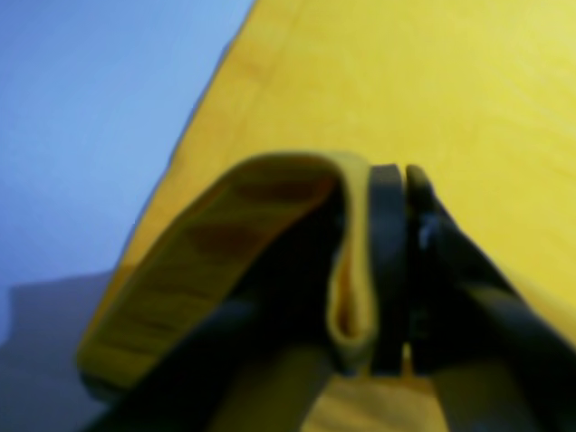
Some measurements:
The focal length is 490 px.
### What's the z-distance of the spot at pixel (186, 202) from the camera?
about 20.6 centimetres

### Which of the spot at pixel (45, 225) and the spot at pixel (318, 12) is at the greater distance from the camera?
the spot at pixel (318, 12)

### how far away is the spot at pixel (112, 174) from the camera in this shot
about 20.1 centimetres

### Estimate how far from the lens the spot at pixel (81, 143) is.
about 20.1 centimetres

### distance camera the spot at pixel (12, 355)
about 17.9 centimetres

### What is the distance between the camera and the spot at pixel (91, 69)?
about 20.9 centimetres

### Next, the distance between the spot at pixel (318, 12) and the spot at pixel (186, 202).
about 12.1 centimetres

